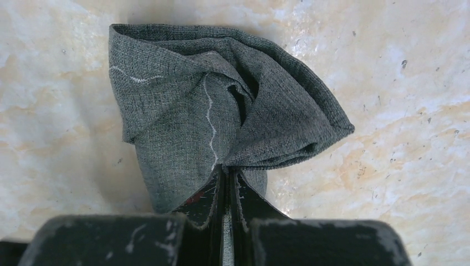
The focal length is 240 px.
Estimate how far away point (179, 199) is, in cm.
20.2
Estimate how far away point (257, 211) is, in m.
0.077
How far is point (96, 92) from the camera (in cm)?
16.3
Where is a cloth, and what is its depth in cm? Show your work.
Pixel: (225, 103)
Endpoints: (123, 121), (324, 85)
Apparent size = sqrt((324 - 123)^2 + (121 - 85)^2) = 204 px
Physical size ≈ 12.8 cm
Depth = focal length * physical size / apparent size = 240 * 12.8 / 204 = 15.1 cm
